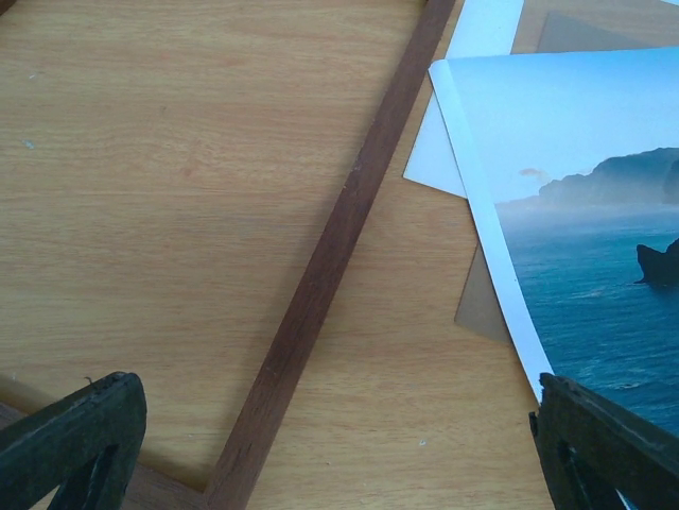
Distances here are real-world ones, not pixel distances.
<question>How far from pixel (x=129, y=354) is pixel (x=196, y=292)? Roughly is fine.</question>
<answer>0.05 meters.</answer>
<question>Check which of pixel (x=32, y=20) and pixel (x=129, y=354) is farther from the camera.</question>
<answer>Pixel (x=32, y=20).</answer>
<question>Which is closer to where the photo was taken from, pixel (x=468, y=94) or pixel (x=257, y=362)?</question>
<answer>Pixel (x=257, y=362).</answer>
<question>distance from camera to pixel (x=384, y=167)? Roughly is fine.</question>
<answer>0.28 meters.</answer>
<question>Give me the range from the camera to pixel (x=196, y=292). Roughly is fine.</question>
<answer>0.25 meters.</answer>
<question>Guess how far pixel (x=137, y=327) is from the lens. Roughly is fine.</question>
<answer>0.24 meters.</answer>
